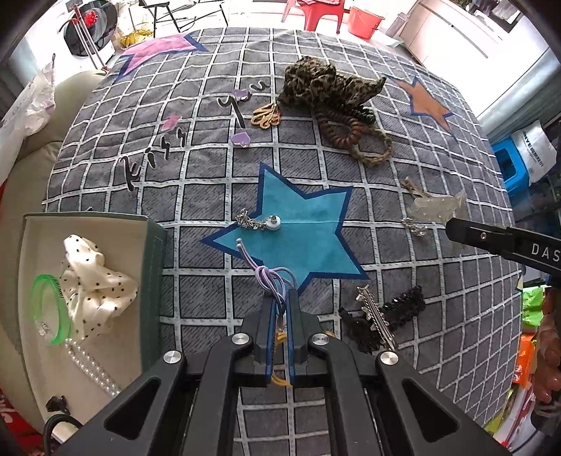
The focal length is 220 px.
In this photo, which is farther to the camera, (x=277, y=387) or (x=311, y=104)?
(x=311, y=104)

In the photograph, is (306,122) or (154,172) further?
(306,122)

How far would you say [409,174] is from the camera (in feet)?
0.712

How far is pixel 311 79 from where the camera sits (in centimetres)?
19.7

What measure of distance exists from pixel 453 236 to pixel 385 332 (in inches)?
3.79

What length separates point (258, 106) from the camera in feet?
0.713

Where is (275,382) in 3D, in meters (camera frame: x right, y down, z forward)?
(-0.004, 0.120, 0.142)

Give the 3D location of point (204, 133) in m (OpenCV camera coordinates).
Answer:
(-0.077, -0.097, 0.200)

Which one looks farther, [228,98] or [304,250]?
[228,98]

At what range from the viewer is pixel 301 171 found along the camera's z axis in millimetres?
200

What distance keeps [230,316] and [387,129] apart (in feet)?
0.872

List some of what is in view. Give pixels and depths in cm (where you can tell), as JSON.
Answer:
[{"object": "lilac hair tie", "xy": [267, 276]}, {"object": "checked grey cloth", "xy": [207, 195], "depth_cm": 18.3}, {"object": "blue star", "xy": [301, 231], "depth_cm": 18.3}, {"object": "box", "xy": [156, 266], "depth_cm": 14.7}]

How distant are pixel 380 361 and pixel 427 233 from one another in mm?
187

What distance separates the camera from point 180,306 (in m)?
0.153

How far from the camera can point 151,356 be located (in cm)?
12.3

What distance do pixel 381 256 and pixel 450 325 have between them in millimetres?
129

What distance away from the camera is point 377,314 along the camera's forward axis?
0.158 m

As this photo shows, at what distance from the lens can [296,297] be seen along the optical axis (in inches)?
4.35
